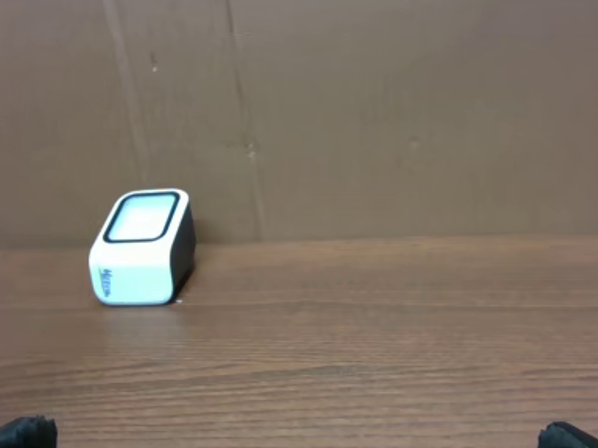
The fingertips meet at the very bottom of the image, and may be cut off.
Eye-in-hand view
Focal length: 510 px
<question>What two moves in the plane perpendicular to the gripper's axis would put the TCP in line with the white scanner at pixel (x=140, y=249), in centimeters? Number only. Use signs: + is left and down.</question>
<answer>(16.0, 13.0)</answer>
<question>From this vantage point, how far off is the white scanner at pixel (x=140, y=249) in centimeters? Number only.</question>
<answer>51.1</answer>
